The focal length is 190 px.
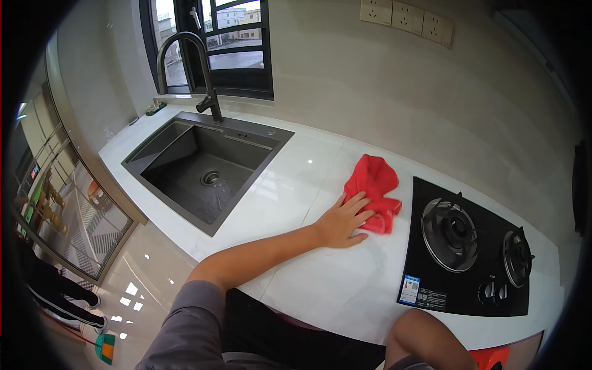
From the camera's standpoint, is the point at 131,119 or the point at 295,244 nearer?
the point at 295,244

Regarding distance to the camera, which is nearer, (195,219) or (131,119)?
(195,219)

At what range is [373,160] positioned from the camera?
1.659ft

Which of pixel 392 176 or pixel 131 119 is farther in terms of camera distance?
pixel 131 119

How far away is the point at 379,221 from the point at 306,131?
0.43 meters

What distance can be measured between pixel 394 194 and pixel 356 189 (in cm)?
12.8

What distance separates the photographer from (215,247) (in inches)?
15.89

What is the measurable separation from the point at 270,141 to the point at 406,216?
0.52 metres

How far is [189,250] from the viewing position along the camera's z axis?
391mm

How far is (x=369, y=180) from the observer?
46.7 cm

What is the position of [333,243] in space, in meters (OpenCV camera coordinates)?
(0.072, 0.116, 0.386)

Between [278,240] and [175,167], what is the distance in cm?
86.6

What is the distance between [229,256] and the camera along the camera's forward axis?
0.31 meters

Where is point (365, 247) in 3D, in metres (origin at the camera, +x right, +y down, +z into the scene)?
(0.151, 0.134, 0.399)

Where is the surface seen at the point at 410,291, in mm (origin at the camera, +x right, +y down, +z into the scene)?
(246, 228, 318)

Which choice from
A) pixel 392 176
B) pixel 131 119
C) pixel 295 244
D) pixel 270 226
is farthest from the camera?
pixel 131 119

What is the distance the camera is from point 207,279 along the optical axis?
0.878ft

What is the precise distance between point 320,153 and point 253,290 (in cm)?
44.6

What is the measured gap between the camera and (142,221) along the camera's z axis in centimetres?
130.0

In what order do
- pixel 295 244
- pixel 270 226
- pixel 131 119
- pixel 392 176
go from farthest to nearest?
pixel 131 119
pixel 392 176
pixel 270 226
pixel 295 244

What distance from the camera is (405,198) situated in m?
0.49

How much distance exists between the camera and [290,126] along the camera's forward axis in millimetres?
712

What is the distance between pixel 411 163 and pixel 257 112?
0.67m
